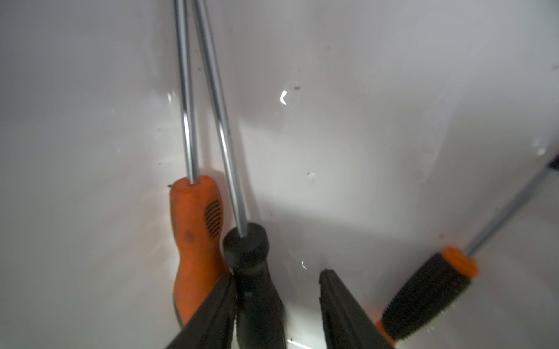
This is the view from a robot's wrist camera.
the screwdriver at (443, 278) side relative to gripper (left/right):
Right
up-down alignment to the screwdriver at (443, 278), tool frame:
Up by 0.020 m
